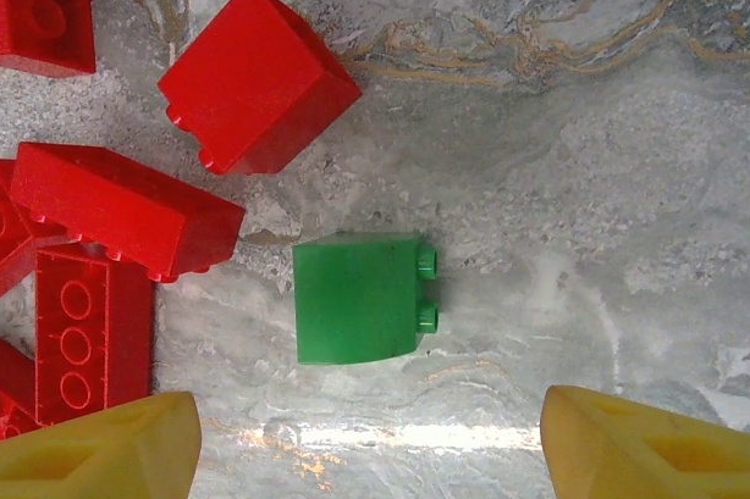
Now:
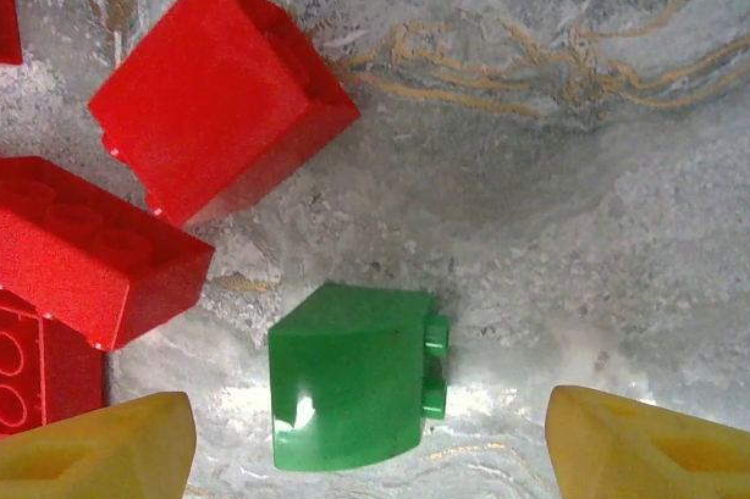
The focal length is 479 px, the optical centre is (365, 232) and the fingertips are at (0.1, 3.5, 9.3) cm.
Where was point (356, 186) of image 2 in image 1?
[360, 150]
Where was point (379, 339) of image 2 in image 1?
[379, 256]
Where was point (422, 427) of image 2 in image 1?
[417, 338]
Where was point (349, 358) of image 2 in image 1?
[356, 268]
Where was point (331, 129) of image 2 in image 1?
[340, 102]
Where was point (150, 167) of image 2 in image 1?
[204, 126]
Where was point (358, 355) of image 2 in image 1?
[363, 268]
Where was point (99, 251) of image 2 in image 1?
[158, 198]
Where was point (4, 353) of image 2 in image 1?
[75, 299]
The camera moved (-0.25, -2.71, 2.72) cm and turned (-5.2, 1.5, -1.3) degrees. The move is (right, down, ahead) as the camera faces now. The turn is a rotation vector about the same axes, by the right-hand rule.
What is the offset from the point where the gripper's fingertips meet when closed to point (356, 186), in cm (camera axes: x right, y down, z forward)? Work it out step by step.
Same point in image 1: (360, 150)
Lens distortion: small
With the camera's turn undone = (360, 150) rotated by (5.2, -1.5, 1.3) degrees = (350, 104)
Shift in y = 104 - 186 = -82 px
Pixels from centre = 104 - 232 = -128 px
Depth = (focal length · move down - pixels from centre · move ahead) / shift = (479 · (-2.71) - (-128) · 2.72) / (-82) = (-1298.09 - (-348.16)) / (-82) = -949.93 / (-82) = 11.6 cm
Right of the camera = (x - centre x) · depth / focal length = (356 - 365) · 11.6 / 479 = -0.2 cm
Down from the camera = (y - centre y) · depth / focal length = (186 - 232) · 11.6 / 479 = -1.1 cm
From the fingertips = (right, down, depth) - fingertips = (-0.2, -1.1, 11.6) - (0.1, 3.5, 9.3) = (-0.3, -4.6, 2.3) cm
Is that point where the fingertips would close? no
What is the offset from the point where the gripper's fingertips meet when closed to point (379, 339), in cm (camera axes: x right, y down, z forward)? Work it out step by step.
Same point in image 1: (379, 256)
Lens distortion: small
With the camera's turn undone = (379, 256) rotated by (5.2, -1.5, 1.3) degrees = (366, 213)
Shift in y = 213 - 339 = -126 px
Pixels from centre = 213 - 232 = -19 px
Depth = (focal length · move down - pixels from centre · move ahead) / shift = (479 · (-2.71) - (-19) · 2.72) / (-126) = (-1298.09 - (-51.68)) / (-126) = -1246.41 / (-126) = 9.9 cm
Right of the camera = (x - centre x) · depth / focal length = (379 - 365) · 9.9 / 479 = 0.3 cm
Down from the camera = (y - centre y) · depth / focal length = (339 - 232) · 9.9 / 479 = 2.2 cm
From the fingertips = (right, down, depth) - fingertips = (0.3, 2.2, 9.9) - (0.1, 3.5, 9.3) = (0.2, -1.3, 0.6) cm
Is that point where the fingertips would close? maybe
